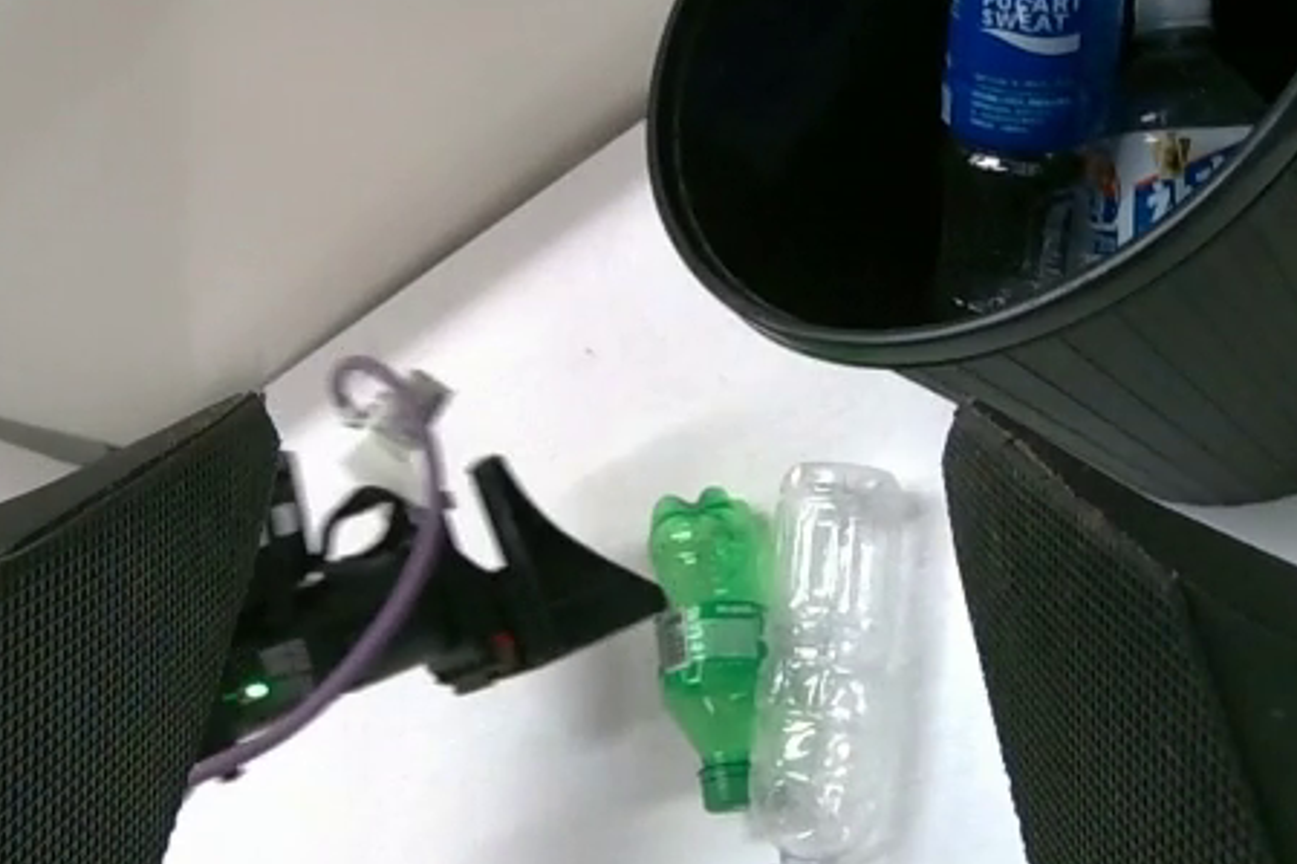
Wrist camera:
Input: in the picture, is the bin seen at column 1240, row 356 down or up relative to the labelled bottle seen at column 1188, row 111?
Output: down
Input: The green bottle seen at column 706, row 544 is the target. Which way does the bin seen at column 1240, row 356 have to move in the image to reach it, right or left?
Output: left
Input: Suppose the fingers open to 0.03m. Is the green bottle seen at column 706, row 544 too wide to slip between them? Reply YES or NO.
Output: YES
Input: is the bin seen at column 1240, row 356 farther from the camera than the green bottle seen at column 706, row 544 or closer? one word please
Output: closer
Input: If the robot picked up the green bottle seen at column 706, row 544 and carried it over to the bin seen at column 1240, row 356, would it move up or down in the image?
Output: up
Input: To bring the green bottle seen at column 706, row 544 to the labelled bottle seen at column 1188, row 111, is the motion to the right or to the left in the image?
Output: right
